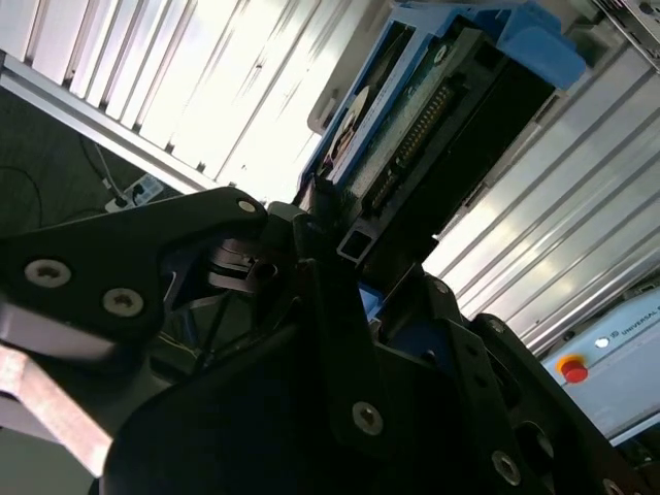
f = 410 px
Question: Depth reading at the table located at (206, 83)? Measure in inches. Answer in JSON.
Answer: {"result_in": 16.6}

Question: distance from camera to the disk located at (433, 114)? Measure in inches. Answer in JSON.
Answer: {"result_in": 4.2}

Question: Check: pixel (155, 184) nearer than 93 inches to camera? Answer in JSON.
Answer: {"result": true}

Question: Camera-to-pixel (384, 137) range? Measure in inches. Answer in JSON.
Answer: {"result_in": 5.2}

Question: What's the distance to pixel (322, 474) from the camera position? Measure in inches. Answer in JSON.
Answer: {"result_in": 2.4}

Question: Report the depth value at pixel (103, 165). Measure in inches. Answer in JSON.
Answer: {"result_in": 53.4}

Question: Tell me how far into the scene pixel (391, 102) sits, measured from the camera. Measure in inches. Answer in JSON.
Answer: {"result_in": 5.5}

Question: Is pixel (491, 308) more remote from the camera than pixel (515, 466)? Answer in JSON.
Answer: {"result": true}

